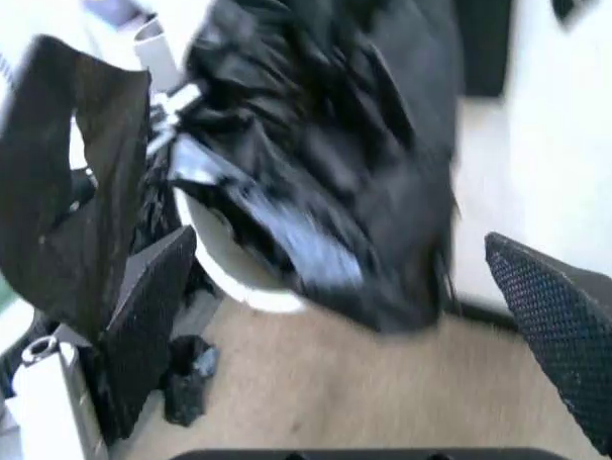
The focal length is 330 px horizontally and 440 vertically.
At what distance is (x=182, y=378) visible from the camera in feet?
2.64

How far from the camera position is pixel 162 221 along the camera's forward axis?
868 mm

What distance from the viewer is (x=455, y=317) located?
712 millimetres

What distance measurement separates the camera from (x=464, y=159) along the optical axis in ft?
1.78

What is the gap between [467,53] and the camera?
43.1 centimetres

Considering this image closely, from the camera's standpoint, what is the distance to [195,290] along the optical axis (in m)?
0.97

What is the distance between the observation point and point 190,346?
2.790 feet

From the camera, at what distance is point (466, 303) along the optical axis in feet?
2.37

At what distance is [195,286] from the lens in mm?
973

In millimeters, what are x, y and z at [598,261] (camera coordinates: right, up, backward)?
(470, -38, -527)
